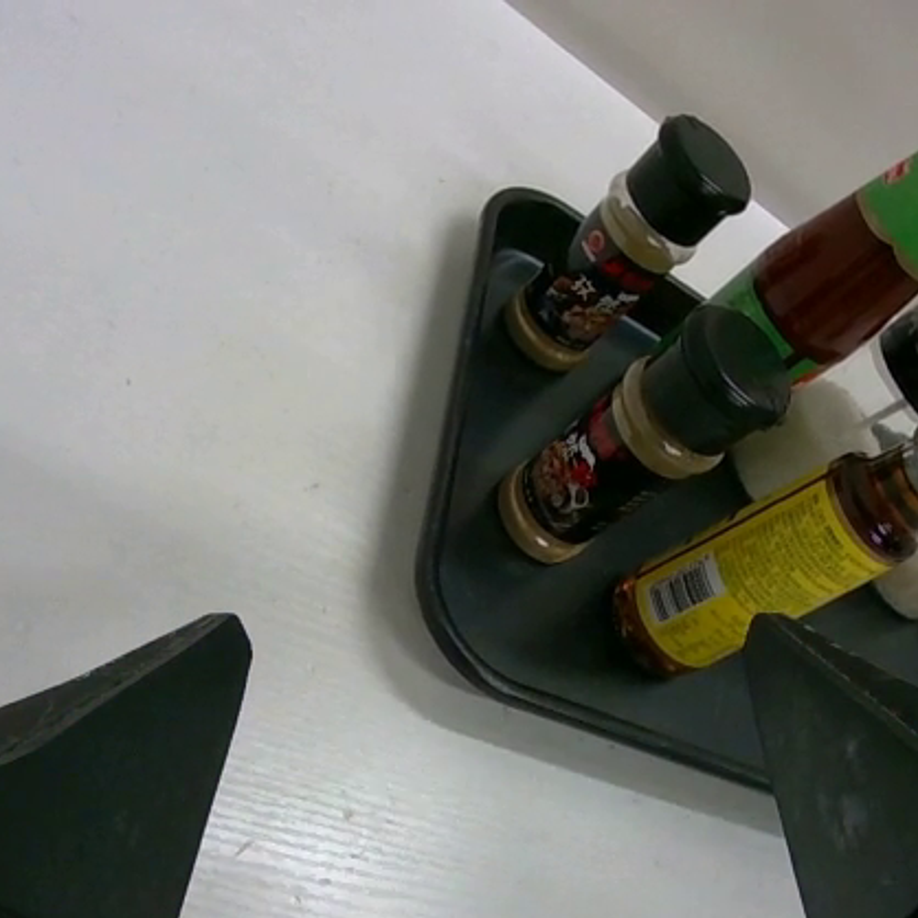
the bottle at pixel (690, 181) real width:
0.035 m
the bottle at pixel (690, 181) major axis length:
0.108 m
